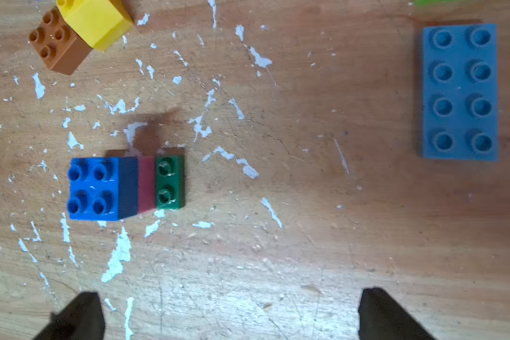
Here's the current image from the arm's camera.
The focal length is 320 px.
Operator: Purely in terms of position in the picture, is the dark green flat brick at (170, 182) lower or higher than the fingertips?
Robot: higher
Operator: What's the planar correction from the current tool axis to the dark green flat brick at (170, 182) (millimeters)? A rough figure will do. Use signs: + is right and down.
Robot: [-40, 35]
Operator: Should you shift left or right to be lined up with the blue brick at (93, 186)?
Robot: left
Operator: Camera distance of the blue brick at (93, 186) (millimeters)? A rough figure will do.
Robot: 176
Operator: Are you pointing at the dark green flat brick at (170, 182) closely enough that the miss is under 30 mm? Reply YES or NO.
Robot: NO
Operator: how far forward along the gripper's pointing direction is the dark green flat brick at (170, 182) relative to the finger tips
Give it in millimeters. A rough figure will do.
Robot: 105
